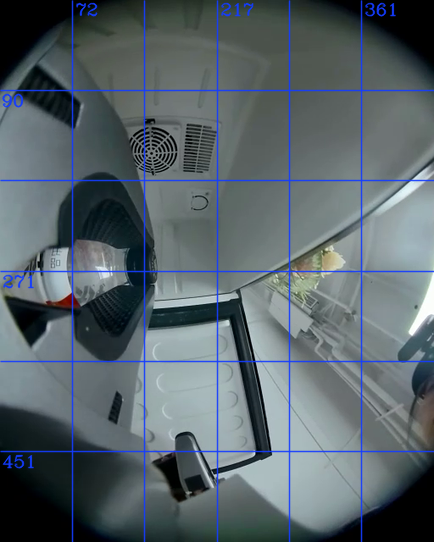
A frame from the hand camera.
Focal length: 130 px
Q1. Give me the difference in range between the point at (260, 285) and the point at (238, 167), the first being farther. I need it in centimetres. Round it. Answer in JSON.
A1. {"estimate_cm": 343}

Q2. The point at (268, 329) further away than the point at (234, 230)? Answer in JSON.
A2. {"estimate": true}

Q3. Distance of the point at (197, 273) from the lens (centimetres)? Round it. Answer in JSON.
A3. {"estimate_cm": 28}

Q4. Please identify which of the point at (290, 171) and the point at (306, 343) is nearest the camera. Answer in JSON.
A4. {"estimate": "point at (290, 171)"}

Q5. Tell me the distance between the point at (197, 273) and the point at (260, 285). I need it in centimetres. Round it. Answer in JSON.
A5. {"estimate_cm": 360}

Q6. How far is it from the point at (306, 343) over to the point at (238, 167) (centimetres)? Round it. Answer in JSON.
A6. {"estimate_cm": 305}

